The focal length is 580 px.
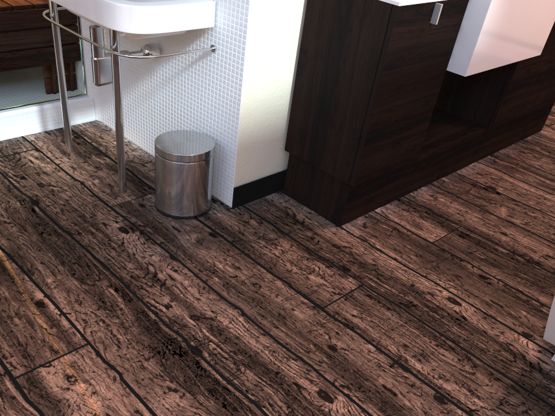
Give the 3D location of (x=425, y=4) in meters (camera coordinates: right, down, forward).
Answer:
(0.47, -0.64, 1.83)

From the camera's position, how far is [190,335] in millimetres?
1671

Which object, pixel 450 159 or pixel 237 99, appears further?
pixel 450 159

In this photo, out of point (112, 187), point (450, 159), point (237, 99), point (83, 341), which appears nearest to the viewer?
point (83, 341)

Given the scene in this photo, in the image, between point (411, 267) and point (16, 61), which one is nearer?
point (411, 267)

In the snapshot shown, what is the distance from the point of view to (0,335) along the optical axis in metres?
1.60

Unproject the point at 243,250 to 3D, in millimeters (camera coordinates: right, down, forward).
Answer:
(-123, 151, 2050)

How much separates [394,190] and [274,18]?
892 millimetres

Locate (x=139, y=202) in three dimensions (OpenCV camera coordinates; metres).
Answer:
(-0.54, -0.02, 2.25)

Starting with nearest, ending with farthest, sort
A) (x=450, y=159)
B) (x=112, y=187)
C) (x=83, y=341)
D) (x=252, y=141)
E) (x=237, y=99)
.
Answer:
(x=83, y=341), (x=237, y=99), (x=252, y=141), (x=112, y=187), (x=450, y=159)

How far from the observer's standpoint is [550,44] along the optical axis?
8.87ft

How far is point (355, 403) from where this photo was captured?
1534 mm

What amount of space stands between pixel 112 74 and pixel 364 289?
3.64ft

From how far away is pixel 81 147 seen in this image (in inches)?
102

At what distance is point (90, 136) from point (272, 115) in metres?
1.00

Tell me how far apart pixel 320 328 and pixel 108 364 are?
63cm

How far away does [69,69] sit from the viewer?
8.68 ft

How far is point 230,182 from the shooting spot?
2226 mm

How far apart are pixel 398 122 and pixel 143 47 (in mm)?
1000

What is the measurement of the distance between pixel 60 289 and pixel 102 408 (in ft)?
1.59

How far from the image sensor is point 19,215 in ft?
6.85

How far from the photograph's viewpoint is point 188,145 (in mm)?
2076

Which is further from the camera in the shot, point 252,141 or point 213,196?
point 213,196
